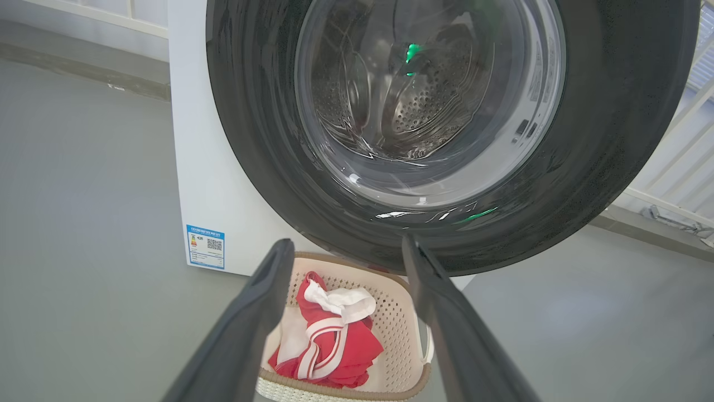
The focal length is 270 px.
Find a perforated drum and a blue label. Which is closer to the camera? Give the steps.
Perforated drum: pixel (424, 105), depth ≈ 38.2 cm
Blue label: pixel (207, 246), depth ≈ 49.7 cm
Depths: 38.2 < 49.7
Closer to the camera: perforated drum
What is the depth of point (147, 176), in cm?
67.8
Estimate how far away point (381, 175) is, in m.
0.425
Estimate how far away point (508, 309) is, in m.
0.723
